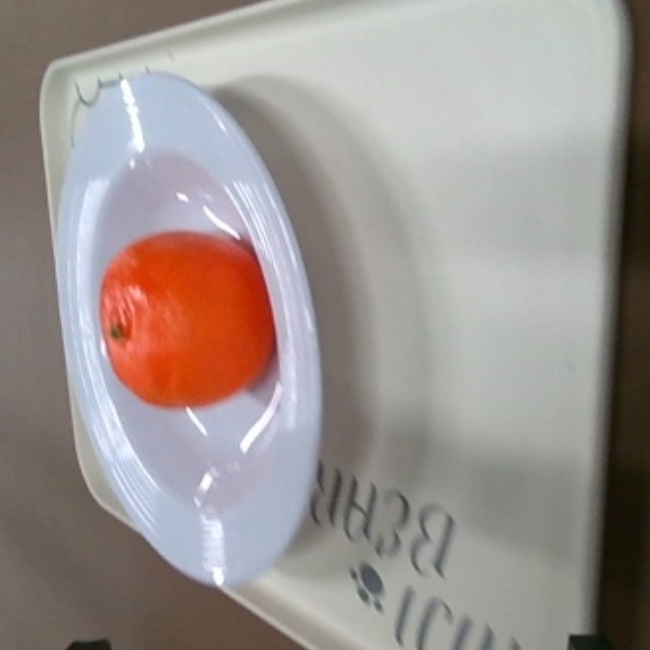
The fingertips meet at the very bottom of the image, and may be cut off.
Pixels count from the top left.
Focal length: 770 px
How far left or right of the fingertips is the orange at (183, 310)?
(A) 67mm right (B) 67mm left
(B) 67mm left
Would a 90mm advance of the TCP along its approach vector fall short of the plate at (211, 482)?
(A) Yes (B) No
(A) Yes
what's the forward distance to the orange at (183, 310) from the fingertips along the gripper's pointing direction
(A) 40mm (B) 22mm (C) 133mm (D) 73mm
(C) 133mm
